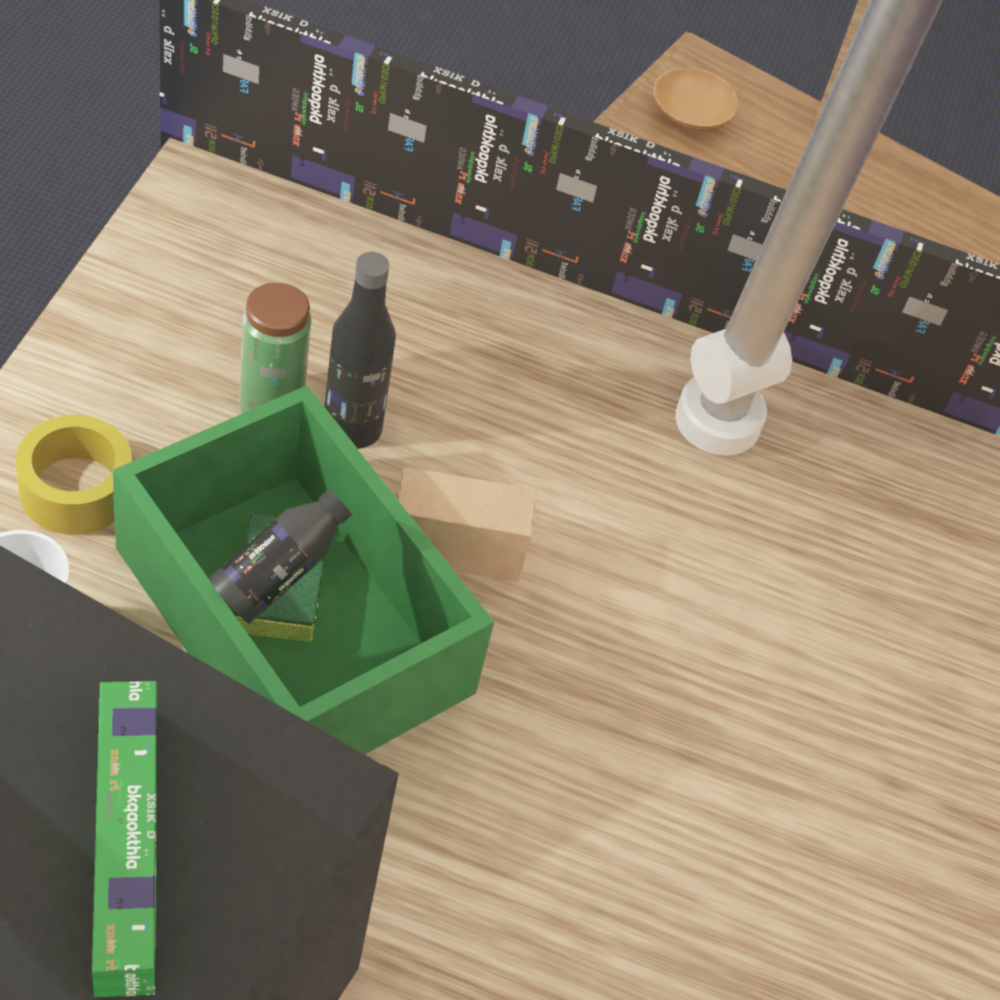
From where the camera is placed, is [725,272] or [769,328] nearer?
[769,328]

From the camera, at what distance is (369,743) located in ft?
5.20

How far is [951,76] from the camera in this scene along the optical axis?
3747 millimetres

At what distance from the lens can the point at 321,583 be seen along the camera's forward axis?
1.69 metres

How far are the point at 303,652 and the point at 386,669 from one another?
159 mm

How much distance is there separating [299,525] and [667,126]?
1.55 metres

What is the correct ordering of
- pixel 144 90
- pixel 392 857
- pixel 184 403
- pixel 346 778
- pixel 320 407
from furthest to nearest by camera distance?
pixel 144 90, pixel 184 403, pixel 320 407, pixel 392 857, pixel 346 778

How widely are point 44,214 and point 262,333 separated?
1.61m

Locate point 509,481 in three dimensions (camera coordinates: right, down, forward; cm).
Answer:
(0.9, -1.8, 180.1)

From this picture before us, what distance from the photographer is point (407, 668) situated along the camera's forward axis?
59.70 inches

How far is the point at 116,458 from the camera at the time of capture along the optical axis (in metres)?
1.69

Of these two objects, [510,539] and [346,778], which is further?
[510,539]

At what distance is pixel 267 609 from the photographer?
162.9 cm

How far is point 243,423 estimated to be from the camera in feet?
5.40

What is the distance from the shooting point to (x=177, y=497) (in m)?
1.66

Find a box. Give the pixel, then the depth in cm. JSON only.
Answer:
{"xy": [471, 520], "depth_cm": 167.1}

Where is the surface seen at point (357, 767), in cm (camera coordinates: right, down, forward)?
(-9.5, 17.8, 121.5)

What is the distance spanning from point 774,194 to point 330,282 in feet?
1.55
